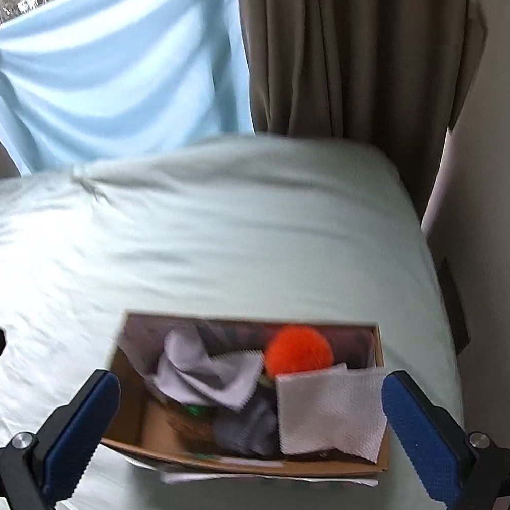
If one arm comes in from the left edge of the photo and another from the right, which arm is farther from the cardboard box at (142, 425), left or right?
right
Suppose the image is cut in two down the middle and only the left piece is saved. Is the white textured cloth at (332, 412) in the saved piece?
no
